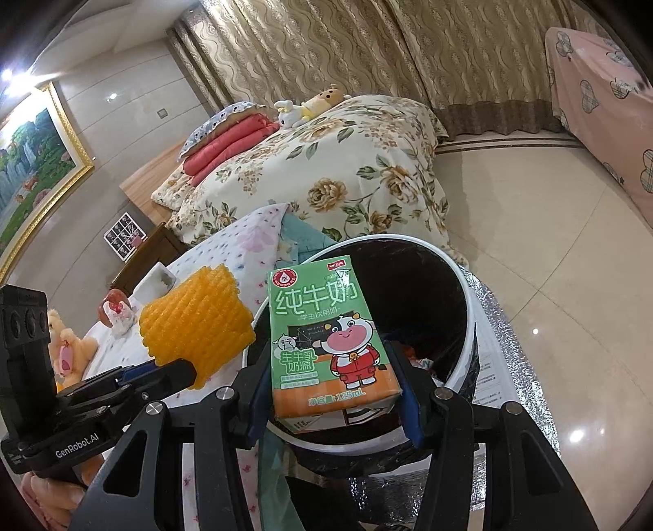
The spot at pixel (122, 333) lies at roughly 37cm from the camera.
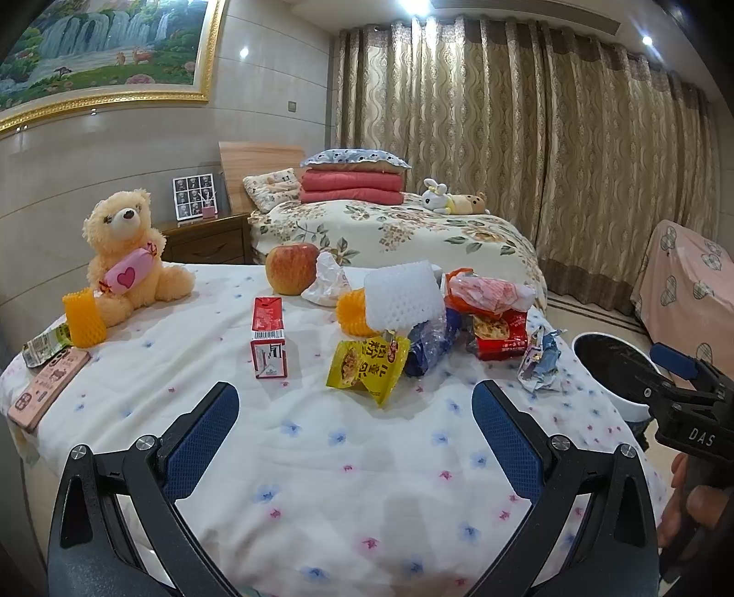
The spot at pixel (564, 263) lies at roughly 165cm from the camera.
